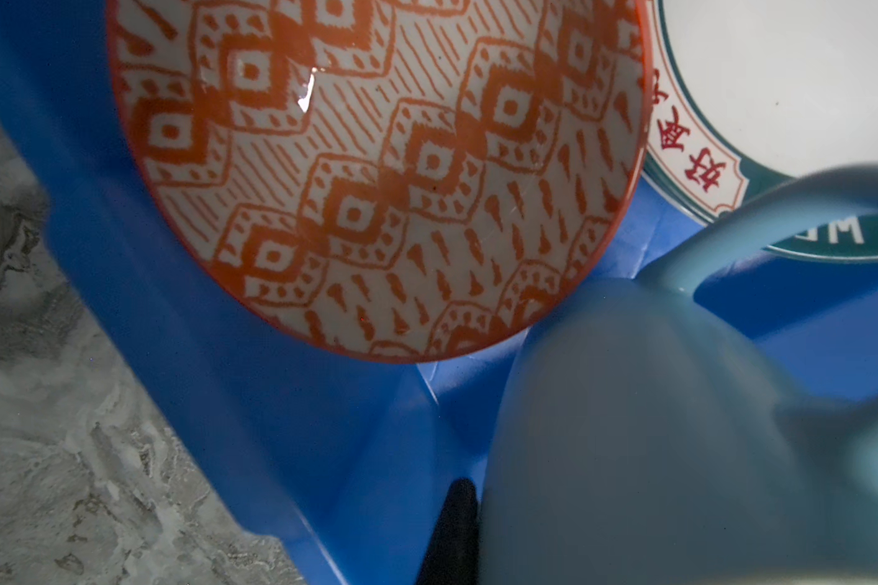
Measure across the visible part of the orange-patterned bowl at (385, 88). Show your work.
Real size ~ 11.9 cm
Edge pixels: (128, 140), (644, 140)
Size in the image = 644 - 128 = 516 px
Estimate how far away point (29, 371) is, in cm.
21.3
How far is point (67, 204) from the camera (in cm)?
9.2
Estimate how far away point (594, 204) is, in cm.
10.4
